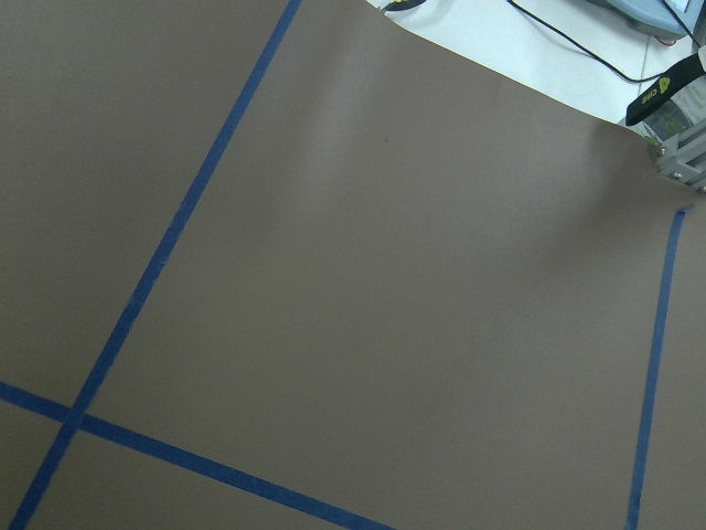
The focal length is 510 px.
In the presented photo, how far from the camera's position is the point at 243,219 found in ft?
1.27

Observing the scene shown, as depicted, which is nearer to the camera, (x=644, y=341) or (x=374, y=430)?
(x=374, y=430)

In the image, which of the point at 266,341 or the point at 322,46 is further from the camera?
the point at 322,46

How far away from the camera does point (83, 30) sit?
402 mm

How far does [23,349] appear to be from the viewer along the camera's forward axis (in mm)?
331

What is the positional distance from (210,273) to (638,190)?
390 mm

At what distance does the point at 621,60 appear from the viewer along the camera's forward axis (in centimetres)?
66.7

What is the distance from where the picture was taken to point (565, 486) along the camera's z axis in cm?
38.3

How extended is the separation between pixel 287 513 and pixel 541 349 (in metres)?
0.23

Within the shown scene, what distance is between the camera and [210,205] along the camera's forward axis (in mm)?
385

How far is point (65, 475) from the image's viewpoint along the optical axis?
316mm

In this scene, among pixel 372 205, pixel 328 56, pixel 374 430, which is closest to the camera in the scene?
pixel 374 430

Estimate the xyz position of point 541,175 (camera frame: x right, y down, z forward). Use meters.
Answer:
(0.167, -0.083, 0.458)

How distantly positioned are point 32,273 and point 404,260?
0.26 m

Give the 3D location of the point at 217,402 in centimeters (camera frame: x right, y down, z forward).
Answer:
(-9.2, 9.1, 34.7)

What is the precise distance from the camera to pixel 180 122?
0.40m

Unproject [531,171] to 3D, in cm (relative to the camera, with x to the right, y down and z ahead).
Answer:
(15.8, -8.6, 45.7)

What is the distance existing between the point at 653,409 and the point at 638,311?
0.08m

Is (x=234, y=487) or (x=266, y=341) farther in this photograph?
(x=266, y=341)

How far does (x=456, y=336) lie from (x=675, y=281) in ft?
0.72

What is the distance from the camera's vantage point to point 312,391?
363 millimetres

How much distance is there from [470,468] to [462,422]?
0.03 m

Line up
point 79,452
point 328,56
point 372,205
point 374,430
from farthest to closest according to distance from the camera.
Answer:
point 328,56 → point 372,205 → point 374,430 → point 79,452
